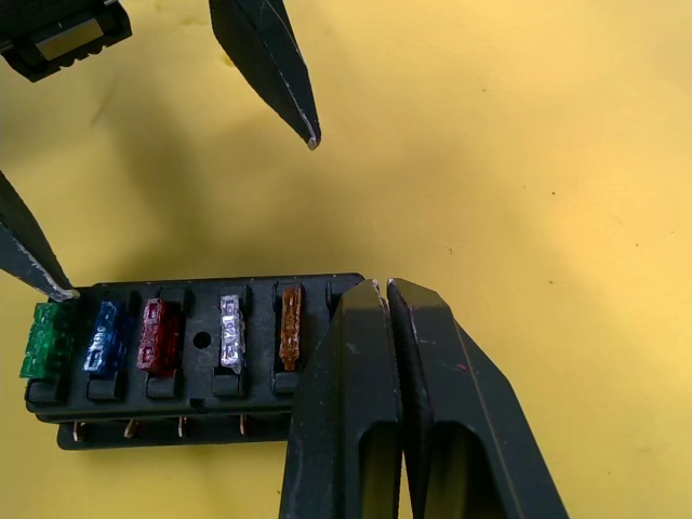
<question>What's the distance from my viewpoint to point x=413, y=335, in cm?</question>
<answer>7.2 cm.</answer>
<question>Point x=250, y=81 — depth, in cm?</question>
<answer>12.8 cm.</answer>
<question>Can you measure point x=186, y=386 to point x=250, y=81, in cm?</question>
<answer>9.0 cm.</answer>
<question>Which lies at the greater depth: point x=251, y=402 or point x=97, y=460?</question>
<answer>Point x=97, y=460.</answer>
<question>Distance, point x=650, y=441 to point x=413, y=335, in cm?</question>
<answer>9.7 cm.</answer>
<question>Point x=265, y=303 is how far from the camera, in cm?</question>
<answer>11.1 cm.</answer>
